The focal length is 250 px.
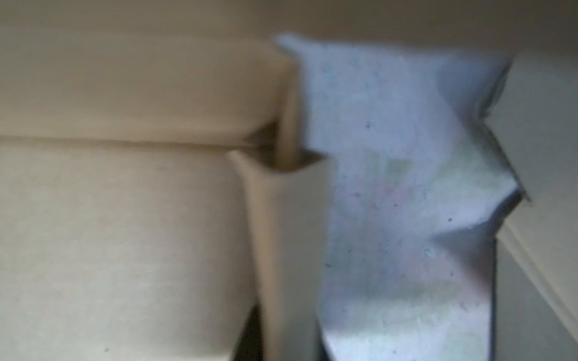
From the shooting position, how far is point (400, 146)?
9.4cm

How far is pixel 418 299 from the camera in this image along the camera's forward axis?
108mm

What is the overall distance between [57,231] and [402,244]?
0.122 metres

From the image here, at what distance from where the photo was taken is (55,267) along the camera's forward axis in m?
0.078

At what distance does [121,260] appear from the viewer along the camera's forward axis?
0.082 meters

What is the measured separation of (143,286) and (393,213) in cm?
9.6

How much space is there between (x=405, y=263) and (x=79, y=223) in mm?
119

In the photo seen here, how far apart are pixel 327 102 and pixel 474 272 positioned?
91mm

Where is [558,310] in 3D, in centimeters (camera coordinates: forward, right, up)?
(11.2, 11.6, -5.2)

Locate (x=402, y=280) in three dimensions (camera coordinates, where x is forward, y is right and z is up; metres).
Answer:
(0.105, 0.046, -0.038)

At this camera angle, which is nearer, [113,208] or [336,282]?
[113,208]

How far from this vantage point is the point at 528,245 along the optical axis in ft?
0.340

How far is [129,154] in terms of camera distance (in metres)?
0.076

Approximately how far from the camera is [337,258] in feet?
0.327

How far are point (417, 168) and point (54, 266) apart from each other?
0.428ft

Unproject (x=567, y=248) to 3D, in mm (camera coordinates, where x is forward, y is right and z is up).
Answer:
(107, 113, -25)

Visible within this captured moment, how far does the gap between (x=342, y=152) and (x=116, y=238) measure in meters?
0.083

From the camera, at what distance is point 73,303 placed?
82 millimetres

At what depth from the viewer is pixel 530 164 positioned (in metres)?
0.090

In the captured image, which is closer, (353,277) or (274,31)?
(274,31)

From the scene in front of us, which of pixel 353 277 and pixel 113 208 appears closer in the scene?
pixel 113 208
